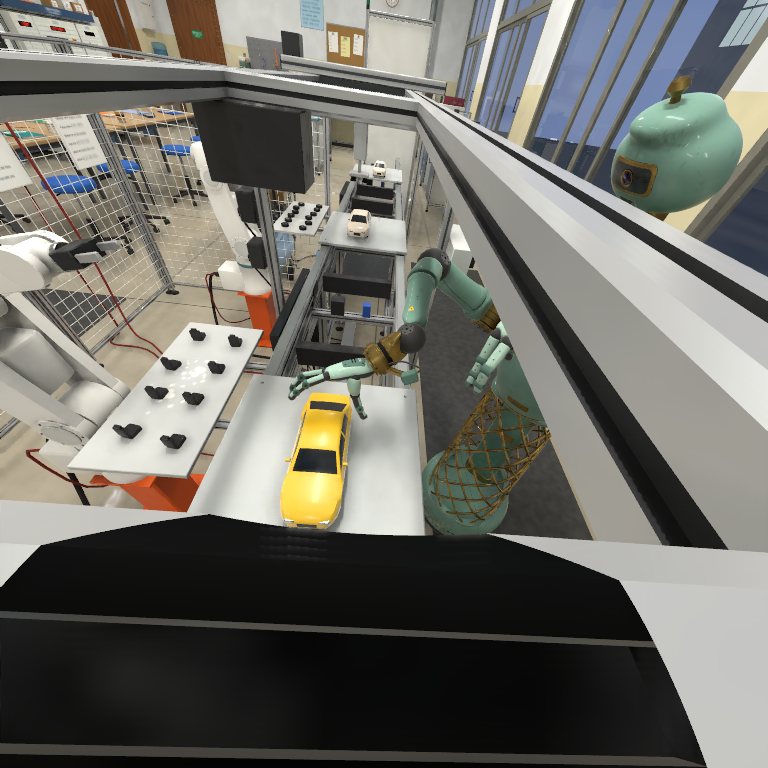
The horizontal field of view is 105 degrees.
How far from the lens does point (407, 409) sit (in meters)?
0.698

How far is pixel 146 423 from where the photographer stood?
2.076ft

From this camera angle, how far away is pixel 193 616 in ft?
0.066

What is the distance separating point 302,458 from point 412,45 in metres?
3.789

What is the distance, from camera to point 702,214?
1330mm

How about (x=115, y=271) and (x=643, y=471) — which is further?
(x=115, y=271)

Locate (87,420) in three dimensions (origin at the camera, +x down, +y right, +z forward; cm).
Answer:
(9.6, -77.8, 76.3)

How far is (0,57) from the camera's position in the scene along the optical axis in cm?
17.3

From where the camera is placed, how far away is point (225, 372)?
0.760 meters

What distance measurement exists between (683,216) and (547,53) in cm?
283.2

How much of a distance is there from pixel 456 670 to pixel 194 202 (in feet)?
16.281

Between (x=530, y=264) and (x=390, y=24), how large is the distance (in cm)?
392.1

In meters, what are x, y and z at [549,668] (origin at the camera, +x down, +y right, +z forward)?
(0.033, 0.019, 0.034)

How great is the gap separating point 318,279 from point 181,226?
319.0cm

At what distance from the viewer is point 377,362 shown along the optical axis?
1.638ft

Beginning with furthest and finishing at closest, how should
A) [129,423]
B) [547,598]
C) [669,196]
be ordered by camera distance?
[129,423]
[669,196]
[547,598]

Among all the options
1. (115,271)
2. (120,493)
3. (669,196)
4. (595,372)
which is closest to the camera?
(595,372)

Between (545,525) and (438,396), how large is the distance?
893 millimetres

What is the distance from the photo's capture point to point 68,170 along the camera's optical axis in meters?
4.107

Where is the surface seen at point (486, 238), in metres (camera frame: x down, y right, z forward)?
(-0.049, 0.035, 0.099)

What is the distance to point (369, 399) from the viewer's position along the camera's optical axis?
2.318ft

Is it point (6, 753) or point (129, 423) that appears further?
point (129, 423)
